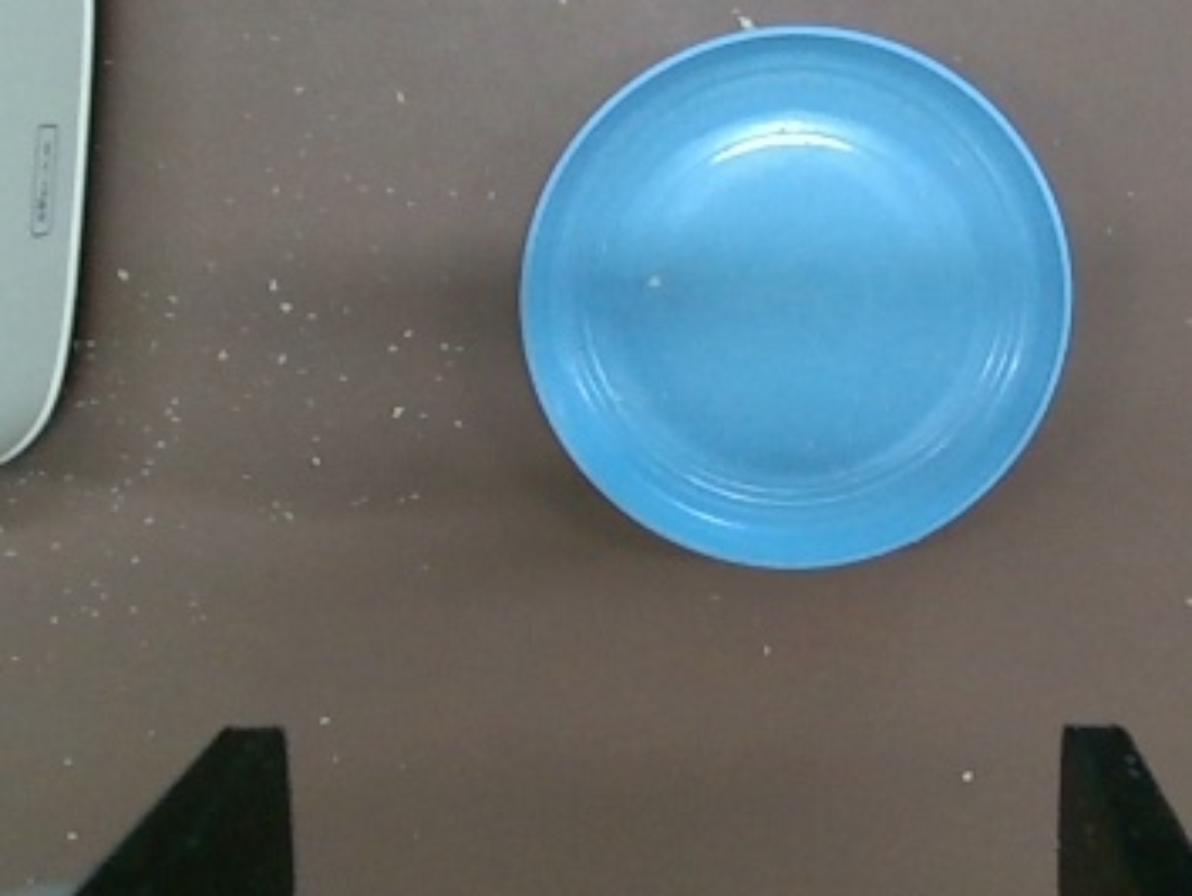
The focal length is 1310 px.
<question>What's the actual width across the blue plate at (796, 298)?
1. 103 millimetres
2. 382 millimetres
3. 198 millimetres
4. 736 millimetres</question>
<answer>3</answer>
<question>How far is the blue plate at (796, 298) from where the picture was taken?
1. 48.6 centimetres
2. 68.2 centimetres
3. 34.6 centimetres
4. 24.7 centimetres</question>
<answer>1</answer>
